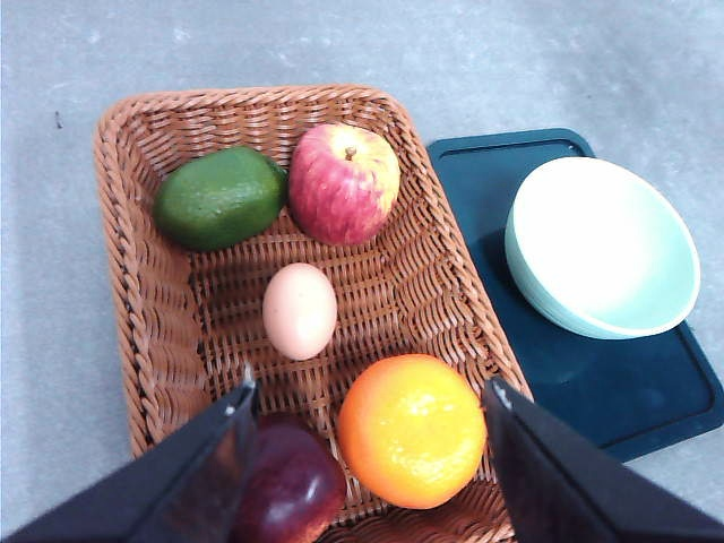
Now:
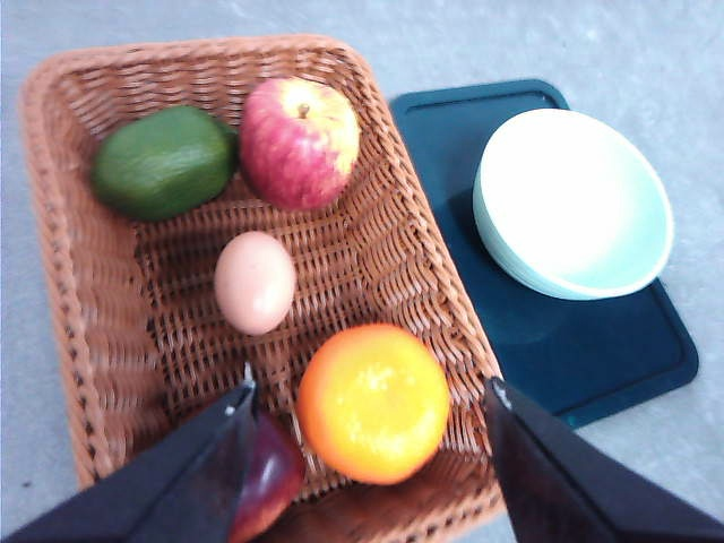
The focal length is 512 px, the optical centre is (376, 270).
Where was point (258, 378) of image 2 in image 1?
[298, 401]
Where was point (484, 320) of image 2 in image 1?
[519, 356]
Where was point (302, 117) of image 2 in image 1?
[349, 159]
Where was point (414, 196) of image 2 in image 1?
[451, 234]
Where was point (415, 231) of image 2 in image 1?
[452, 266]
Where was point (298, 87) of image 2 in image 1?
[345, 132]
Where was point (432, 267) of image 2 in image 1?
[468, 301]
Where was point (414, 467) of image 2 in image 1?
[452, 492]
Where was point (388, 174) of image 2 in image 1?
[426, 213]
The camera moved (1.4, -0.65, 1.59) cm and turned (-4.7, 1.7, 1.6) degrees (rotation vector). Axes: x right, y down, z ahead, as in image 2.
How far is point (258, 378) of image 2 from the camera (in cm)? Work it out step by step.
Match in image 1: (298, 401)
Lens distortion: small
With the camera's turn undone = (298, 401) rotated by (4.7, -1.7, -1.6) degrees = (287, 360)
Shift in x = 287 - 258 = 29 px
Pixels from centre = 287 - 376 = -89 px
Depth = (focal length * move right - pixels from centre * move ahead) / shift = (512 * 1.4 - (-89) * 1.59) / 29 = (716.8 - (-141.51)) / 29 = 858.31 / 29 = 29.6 cm
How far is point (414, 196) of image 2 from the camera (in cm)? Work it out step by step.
Match in image 1: (451, 234)
Lens distortion: small
With the camera's turn undone = (451, 234) rotated by (4.7, -1.7, -1.6) degrees = (435, 190)
Shift in x = 435 - 414 = 21 px
Pixels from centre = 435 - 376 = 59 px
Depth = (focal length * move right - pixels from centre * move ahead) / shift = (512 * 1.4 - 59 * 1.59) / 21 = (716.8 - 93.81) / 21 = 622.99 / 21 = 29.7 cm
